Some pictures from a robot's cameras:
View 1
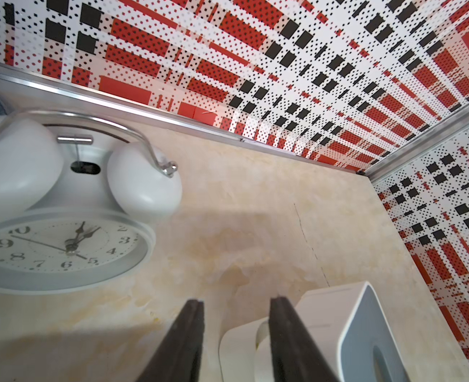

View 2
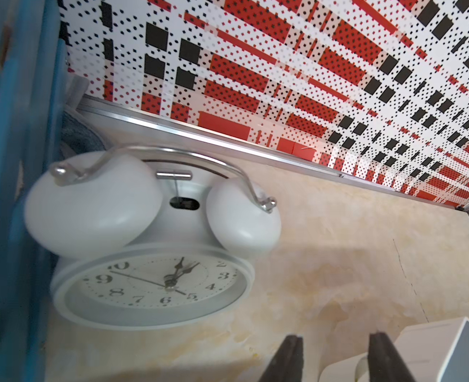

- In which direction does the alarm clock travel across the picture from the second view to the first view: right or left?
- Left.
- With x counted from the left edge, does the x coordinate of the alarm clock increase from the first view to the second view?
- Yes.
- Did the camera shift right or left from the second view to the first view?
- Right.
